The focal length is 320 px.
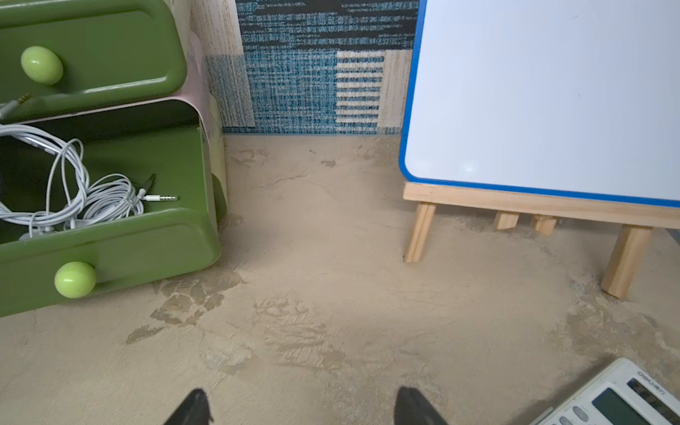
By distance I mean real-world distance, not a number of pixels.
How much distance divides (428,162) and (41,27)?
0.317 metres

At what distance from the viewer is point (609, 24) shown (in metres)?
0.250

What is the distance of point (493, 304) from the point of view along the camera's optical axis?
31.3cm

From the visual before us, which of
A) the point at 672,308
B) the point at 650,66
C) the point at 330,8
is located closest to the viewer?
the point at 650,66

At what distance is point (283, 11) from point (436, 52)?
282mm

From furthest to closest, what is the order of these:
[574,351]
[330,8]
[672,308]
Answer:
[330,8] > [672,308] > [574,351]

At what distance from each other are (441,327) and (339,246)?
0.419 ft

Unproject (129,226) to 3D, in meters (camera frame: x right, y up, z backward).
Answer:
(-0.149, -0.010, -0.206)

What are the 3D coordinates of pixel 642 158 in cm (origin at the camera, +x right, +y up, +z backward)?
(22.9, 3.7, -27.3)

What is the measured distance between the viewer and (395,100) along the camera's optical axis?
0.524 meters

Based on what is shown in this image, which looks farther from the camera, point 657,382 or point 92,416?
point 657,382

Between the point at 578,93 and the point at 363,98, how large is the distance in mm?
307

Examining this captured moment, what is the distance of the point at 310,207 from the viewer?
1.312 ft

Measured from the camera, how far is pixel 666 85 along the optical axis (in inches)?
10.13

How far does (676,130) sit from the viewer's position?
0.869 feet

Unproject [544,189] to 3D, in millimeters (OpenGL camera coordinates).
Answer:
(169, 17, -288)

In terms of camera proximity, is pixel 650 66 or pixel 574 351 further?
pixel 574 351

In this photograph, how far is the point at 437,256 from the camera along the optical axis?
1.150 feet

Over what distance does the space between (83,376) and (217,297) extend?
128mm

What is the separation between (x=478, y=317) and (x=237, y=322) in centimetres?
22.5

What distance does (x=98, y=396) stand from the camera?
23.6cm

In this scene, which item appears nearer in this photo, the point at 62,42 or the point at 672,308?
the point at 62,42

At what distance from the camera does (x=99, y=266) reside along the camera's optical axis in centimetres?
21.5
